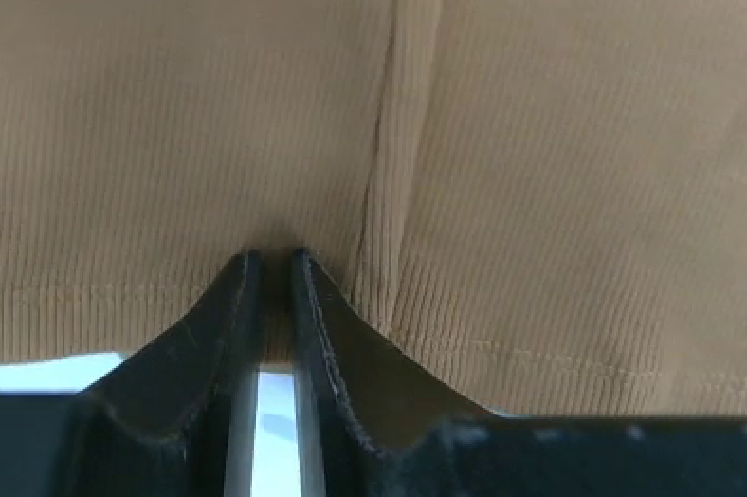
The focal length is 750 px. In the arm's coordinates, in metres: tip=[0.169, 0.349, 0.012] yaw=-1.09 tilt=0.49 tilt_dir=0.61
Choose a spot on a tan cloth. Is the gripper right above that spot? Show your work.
Tan cloth: pixel (476, 8)
Going straight down, the gripper lands at: (271, 272)
Error right in the picture ≈ 0.036 m
Error up in the picture ≈ 0.052 m
Picture right, in the arm's axes = (cos(yaw), sin(yaw)) = (cos(-1.09), sin(-1.09)) = (0.462, -0.887)
Picture up, in the arm's axes = (-sin(yaw), cos(yaw)) = (0.887, 0.462)
Move = error right * picture right + error up * picture up = 0.036 * (0.462, -0.887) + 0.052 * (0.887, 0.462) = (0.063, -0.008) m
New position = tip + move = (0.169, 0.349) + (0.063, -0.008) = (0.232, 0.341) m
Length of the move = sqrt(0.063^2 + (-0.008)^2) = 0.064 m
Lined up (within 0.02 m)? 0.064 >= 0.02, so no
